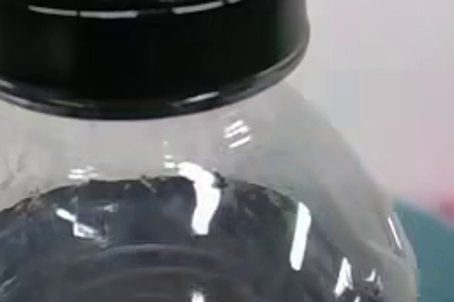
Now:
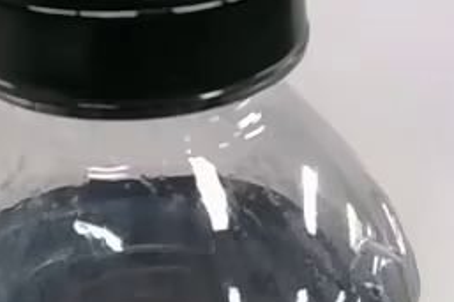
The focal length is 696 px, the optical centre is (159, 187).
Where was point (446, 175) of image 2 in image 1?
out of view
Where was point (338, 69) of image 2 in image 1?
out of view
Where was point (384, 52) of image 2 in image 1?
out of view
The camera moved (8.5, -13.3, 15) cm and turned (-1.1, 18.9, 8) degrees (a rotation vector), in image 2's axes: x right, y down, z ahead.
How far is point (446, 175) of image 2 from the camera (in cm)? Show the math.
Match in image 1: out of view, so can't triangulate
Estimated depth ≈ 52.2 cm
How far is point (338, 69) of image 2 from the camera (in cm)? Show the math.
Match in image 1: out of view, so can't triangulate
Estimated depth ≈ 41.4 cm
